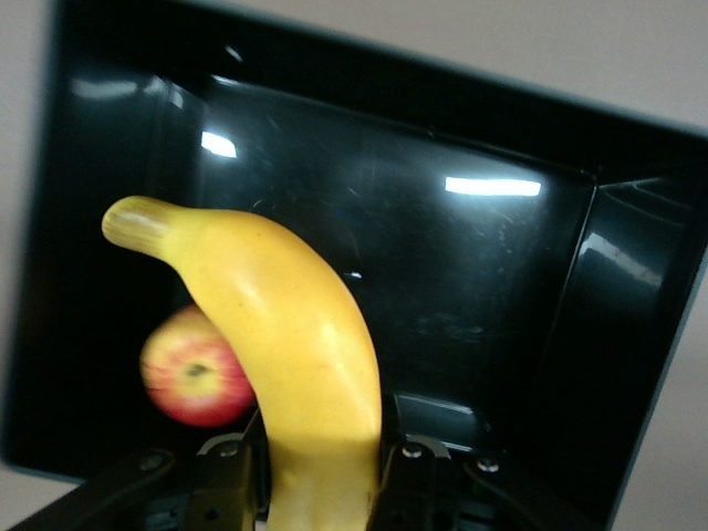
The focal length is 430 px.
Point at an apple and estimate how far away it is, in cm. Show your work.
Pixel: (195, 381)
Edge pixels: (156, 329), (229, 422)
Span in the image = √((229 − 156)² + (422 − 329)²) = 118 px
Real span ≈ 6.9 cm
Depth = focal length × real span ÷ span in the image = 430 × 6.9 ÷ 118 = 25.1 cm
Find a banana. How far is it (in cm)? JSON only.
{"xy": [281, 306], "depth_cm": 11.7}
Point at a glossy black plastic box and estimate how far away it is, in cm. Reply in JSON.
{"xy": [512, 232], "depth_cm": 29.3}
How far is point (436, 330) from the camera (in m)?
0.303
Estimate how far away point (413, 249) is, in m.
0.294
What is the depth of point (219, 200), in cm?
28.9
